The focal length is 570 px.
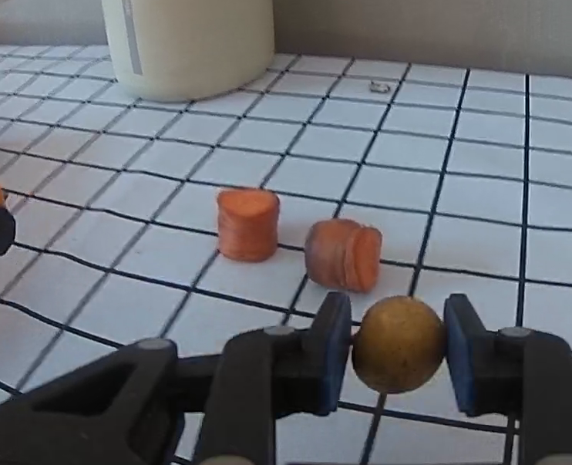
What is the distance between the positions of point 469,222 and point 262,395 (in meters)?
0.224

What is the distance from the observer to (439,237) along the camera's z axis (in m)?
0.272

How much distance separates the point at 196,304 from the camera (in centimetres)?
25.3

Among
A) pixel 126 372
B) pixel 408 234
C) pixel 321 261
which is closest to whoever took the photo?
pixel 126 372

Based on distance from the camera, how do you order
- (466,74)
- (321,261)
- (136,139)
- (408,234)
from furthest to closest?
(466,74)
(136,139)
(408,234)
(321,261)

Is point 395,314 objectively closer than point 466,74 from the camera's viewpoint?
Yes

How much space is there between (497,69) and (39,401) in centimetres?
45.0

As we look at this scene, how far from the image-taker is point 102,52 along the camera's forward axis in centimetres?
53.1

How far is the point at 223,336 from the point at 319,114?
0.200 meters

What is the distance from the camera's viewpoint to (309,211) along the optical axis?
300 mm

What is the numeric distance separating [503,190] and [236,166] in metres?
0.155

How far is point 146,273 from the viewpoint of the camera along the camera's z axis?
0.892 ft

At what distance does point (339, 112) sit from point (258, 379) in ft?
1.049

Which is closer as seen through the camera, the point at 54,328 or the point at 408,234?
the point at 54,328

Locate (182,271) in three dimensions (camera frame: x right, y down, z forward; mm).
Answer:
(-50, 19, 271)

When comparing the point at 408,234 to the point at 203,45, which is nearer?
the point at 408,234

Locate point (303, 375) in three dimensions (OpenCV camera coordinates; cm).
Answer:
(0.2, 2.4, 9.6)

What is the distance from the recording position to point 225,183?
33.0cm

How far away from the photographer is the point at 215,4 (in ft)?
1.242

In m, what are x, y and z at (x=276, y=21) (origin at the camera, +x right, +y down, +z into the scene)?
(-0.013, -0.188, 0.492)

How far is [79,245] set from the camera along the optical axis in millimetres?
293

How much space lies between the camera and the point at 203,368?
0.095 metres

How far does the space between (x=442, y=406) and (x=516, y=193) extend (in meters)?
0.147
